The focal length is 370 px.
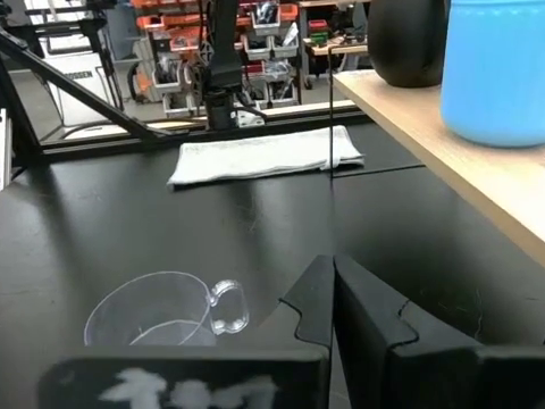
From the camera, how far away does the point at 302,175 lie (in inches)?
22.08

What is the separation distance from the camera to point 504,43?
0.20 meters

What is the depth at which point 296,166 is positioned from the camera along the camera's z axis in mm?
573

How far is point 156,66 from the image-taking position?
2.27 m

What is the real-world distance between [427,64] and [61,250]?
0.46m

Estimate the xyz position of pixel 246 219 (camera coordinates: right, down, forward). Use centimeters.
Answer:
(-3.2, 2.0, 46.8)

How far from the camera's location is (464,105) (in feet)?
0.75

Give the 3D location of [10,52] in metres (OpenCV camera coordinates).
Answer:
(-0.430, -0.249, 0.624)

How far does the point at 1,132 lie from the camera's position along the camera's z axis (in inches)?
25.75

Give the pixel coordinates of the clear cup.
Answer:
(162,312)

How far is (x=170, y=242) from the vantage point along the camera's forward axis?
1.451 ft

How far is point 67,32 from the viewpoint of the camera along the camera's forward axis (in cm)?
311.3

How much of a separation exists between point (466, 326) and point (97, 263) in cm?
38.1

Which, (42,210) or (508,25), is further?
(42,210)

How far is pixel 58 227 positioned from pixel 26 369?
23.4 centimetres

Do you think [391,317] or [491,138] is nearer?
[391,317]

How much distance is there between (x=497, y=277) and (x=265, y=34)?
2.09 m

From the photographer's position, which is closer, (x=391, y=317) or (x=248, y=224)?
(x=391, y=317)
